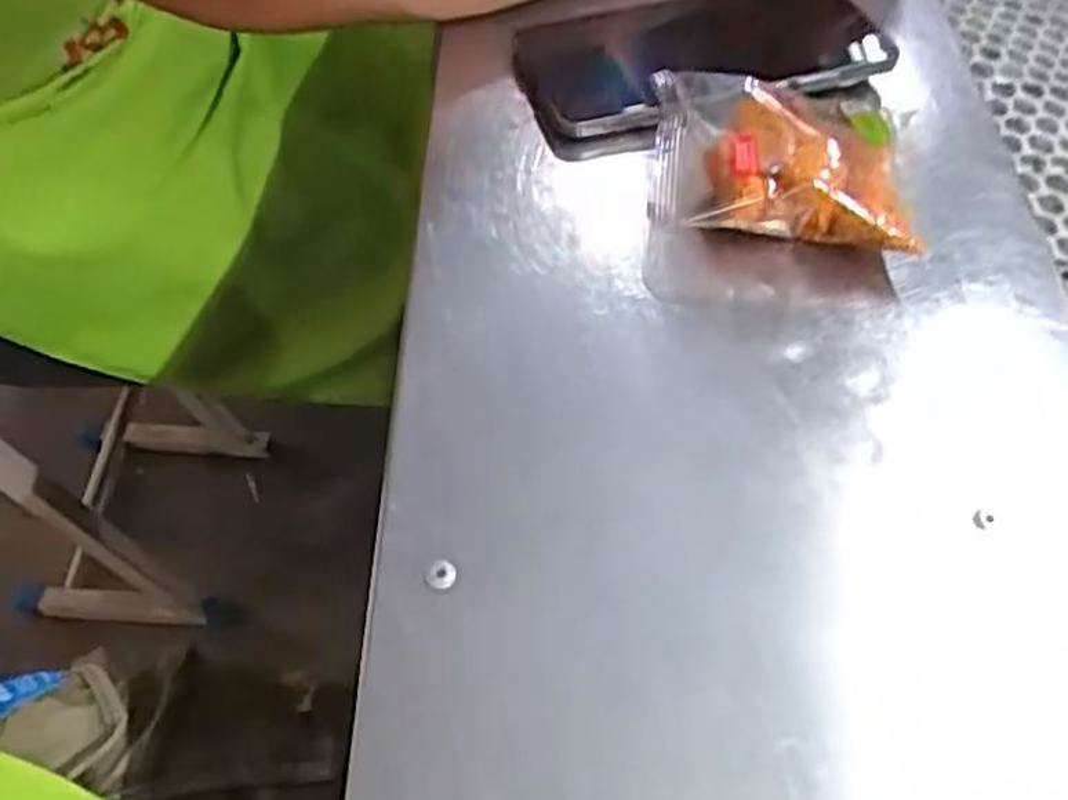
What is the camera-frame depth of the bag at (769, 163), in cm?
36.1
